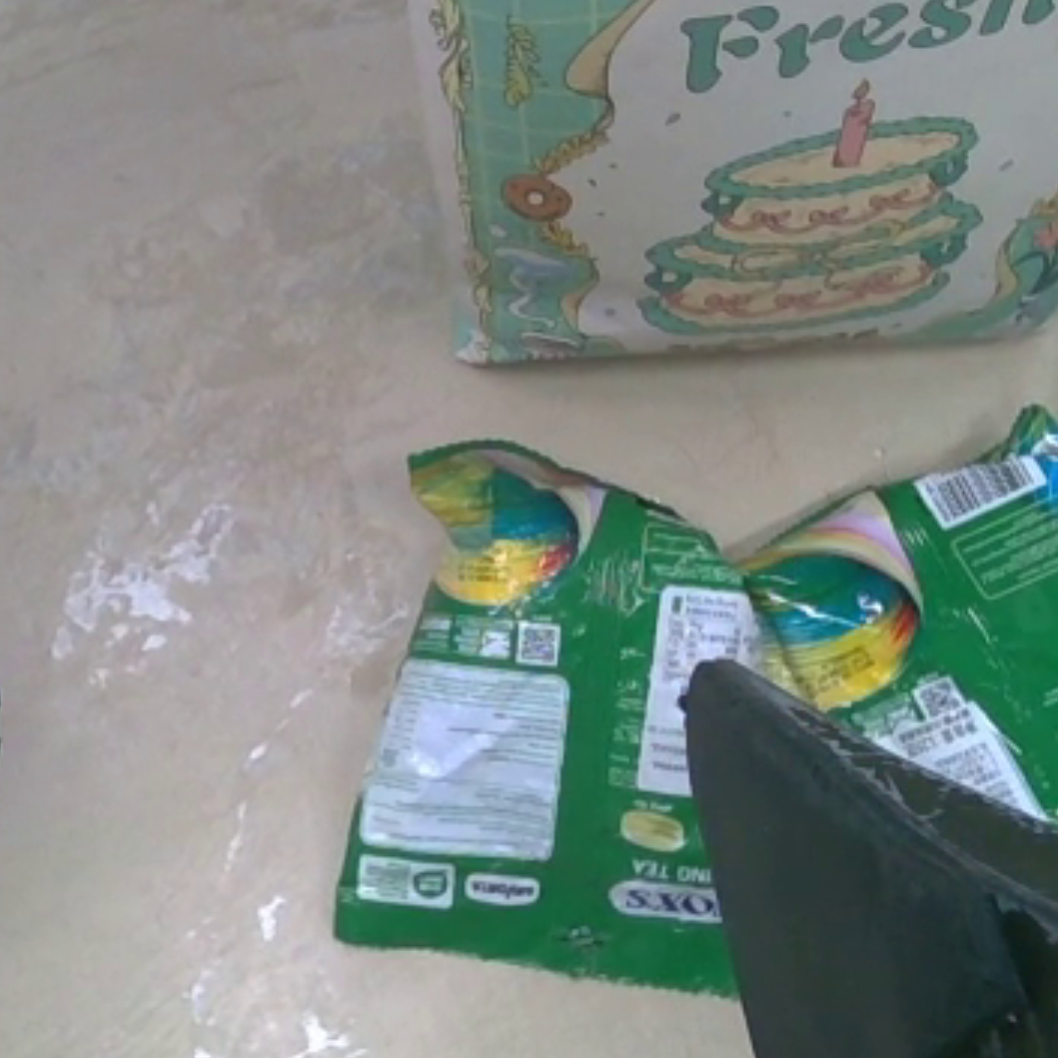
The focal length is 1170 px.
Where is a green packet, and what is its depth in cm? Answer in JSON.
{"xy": [523, 831], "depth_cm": 34.7}
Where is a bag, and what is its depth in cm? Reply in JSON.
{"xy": [801, 52], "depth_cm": 26.0}
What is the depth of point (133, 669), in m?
0.398
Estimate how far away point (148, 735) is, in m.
0.390
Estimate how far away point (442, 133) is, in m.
0.287
